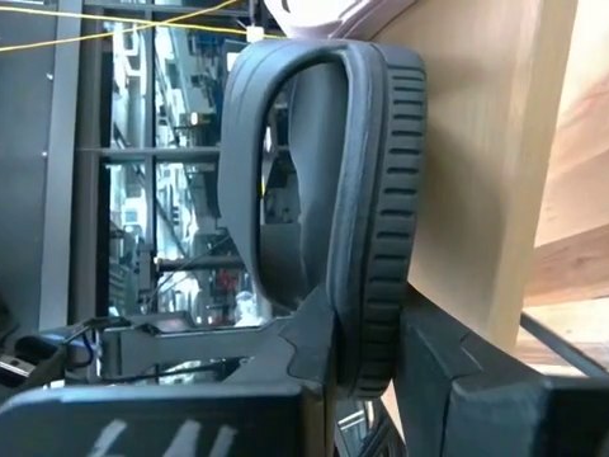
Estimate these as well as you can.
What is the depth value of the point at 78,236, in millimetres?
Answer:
Depth: 3488 millimetres.
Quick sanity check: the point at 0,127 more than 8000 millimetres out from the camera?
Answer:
no
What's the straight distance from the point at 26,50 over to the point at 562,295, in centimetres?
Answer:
It comes to 444.4 centimetres.
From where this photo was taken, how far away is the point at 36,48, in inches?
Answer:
Its depth is about 141.5 inches.
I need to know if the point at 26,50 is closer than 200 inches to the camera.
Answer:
yes
